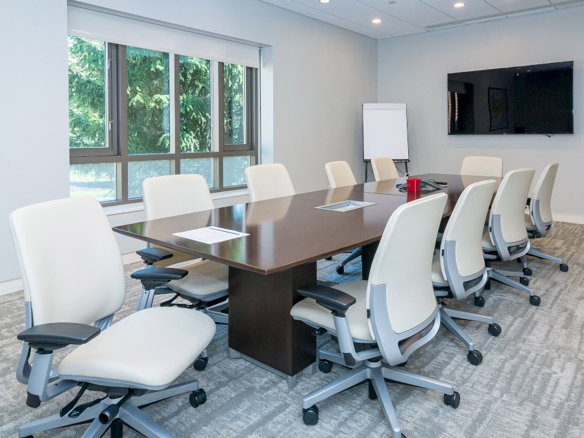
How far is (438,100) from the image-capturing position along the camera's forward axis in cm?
783

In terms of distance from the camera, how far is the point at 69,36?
4489 millimetres

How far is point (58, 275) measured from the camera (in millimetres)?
1857

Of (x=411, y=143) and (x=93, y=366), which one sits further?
(x=411, y=143)

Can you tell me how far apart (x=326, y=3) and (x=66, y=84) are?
3.31m

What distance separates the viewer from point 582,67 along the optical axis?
6.52 m

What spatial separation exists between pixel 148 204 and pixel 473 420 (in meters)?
2.13

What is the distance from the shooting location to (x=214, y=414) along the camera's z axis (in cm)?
225

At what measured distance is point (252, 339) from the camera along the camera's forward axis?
8.75 ft

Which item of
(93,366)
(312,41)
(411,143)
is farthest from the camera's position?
(411,143)

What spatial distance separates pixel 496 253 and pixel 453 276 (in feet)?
3.60

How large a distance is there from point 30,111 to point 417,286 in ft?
11.4

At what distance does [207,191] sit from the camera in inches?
137

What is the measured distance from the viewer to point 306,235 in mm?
2444

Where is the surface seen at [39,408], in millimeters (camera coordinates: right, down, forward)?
(-1132, 852, 2287)

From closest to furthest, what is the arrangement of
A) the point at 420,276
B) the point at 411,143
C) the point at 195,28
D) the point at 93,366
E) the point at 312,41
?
the point at 93,366 → the point at 420,276 → the point at 195,28 → the point at 312,41 → the point at 411,143

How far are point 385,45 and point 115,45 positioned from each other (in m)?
4.82

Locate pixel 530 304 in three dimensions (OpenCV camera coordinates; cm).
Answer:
(175, 62, 365)

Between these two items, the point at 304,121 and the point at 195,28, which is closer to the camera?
the point at 195,28

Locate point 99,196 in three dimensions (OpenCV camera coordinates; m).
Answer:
(-1.90, -0.22, 5.02)

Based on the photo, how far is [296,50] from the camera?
262 inches

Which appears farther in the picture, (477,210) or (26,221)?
(477,210)

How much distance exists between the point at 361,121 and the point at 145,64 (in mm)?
3922
